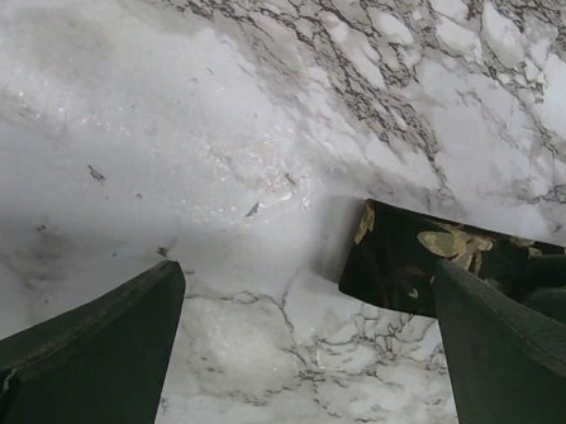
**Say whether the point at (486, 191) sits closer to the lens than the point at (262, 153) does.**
No

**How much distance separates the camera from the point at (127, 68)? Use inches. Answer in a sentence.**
It's roughly 6.4 inches from the lens.

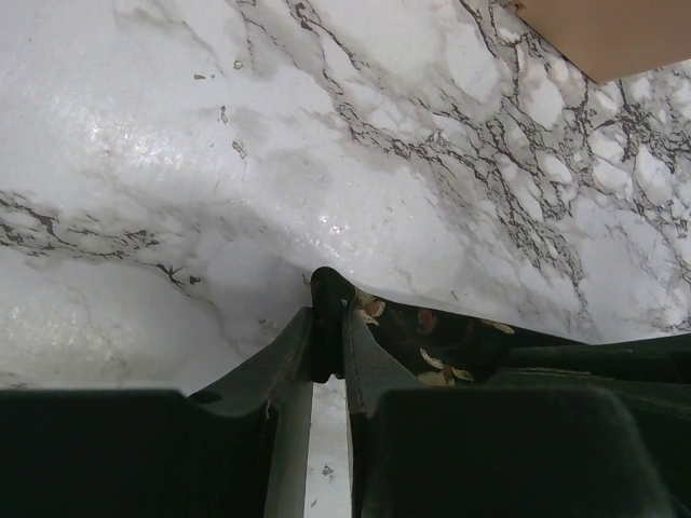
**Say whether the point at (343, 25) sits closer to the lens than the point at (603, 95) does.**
Yes

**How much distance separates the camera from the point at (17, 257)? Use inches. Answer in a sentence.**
It's roughly 5.0 inches from the lens.

